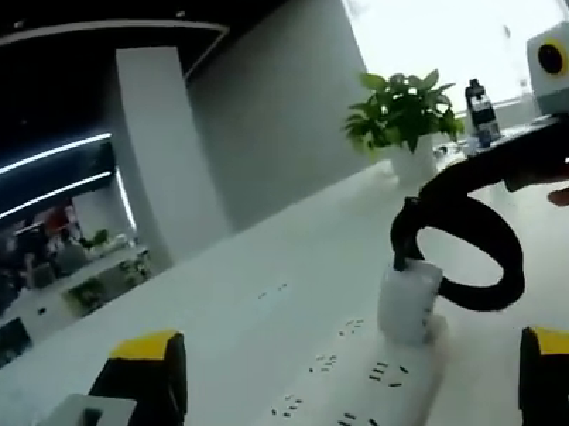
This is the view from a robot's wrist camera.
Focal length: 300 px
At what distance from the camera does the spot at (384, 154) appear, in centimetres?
88.9cm

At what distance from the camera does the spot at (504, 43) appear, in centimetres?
144.5cm

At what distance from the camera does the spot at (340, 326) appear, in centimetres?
28.6cm

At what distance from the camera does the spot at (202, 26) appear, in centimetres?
264.1cm

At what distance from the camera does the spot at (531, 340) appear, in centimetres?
7.4cm

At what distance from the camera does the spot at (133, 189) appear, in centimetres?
299.8cm

